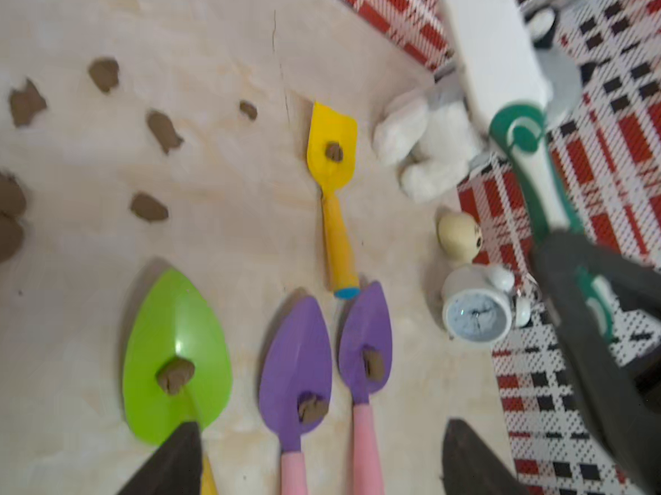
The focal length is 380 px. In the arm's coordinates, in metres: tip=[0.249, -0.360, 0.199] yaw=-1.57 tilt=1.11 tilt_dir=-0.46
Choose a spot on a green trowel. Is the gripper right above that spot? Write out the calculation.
Green trowel: at (177, 325)
Where the gripper would land: (104, 435)
Gap right in the image ≈ 0.028 m
Gap up in the image ≈ 0.062 m
Image right, in the arm's axes = (cos(yaw), sin(yaw)) = (cos(-1.57), sin(-1.57)) = (0.001, -1.000)
Image up, in the arm's axes = (-sin(yaw), cos(yaw)) = (1.000, 0.001)
Move = gap right × image right + gap up × image up = 0.028 × (0.001, -1.000) + 0.062 × (1.000, 0.001) = (0.062, -0.028) m
New position = tip + move = (0.249, -0.360) + (0.062, -0.028) = (0.311, -0.388) m
Length of the move = √(0.062² + (-0.028)²) = 0.068 m
Lined up (within 0.02 m)? 0.068 ≥ 0.02, so no
